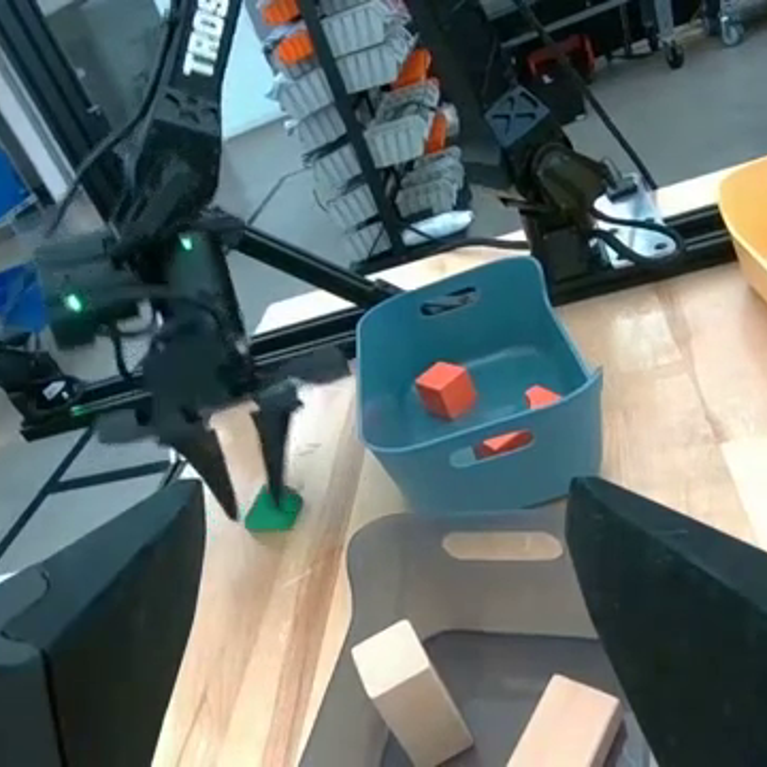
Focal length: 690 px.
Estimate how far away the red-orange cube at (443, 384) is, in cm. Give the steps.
Physical size ≈ 4.3 cm
Endpoints: (433, 365), (459, 416)
Size in pixels = √((459 − 433)² + (416 − 365)²) = 57 px
Distance from the camera = focal length × physical size / size in pixels = 690 × 4.3 / 57 = 52.1 cm
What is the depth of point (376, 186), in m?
2.711
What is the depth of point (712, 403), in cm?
41.8
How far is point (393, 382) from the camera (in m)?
0.521
